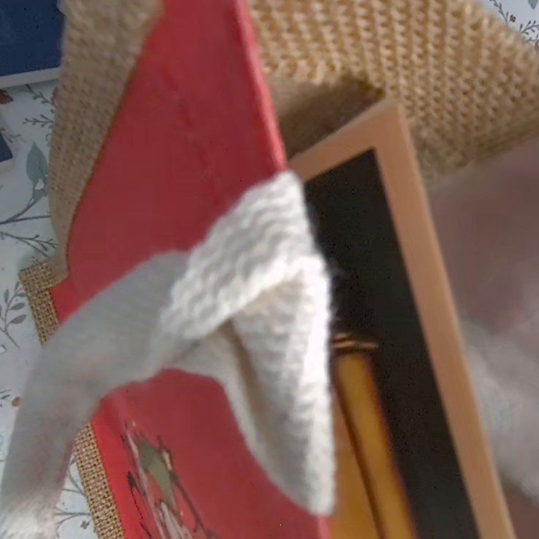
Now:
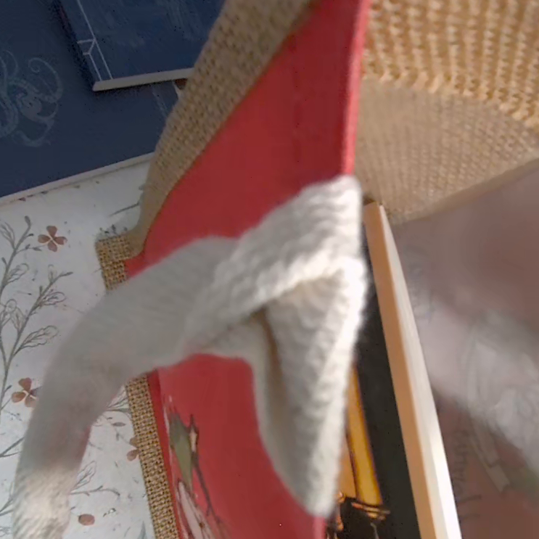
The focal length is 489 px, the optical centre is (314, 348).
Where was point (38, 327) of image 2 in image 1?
out of view
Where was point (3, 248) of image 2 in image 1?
out of view
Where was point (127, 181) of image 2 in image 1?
out of view
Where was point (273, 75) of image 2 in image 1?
moved
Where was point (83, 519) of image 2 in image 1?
out of view
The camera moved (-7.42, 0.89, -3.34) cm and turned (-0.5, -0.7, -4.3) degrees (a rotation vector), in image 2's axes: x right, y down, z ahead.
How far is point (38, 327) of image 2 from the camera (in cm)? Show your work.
Match in image 1: out of view, so can't triangulate
Depth by eye ≈ 25.1 cm
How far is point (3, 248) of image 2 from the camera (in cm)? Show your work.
Match in image 1: out of view, so can't triangulate
Depth by eye ≈ 24.5 cm
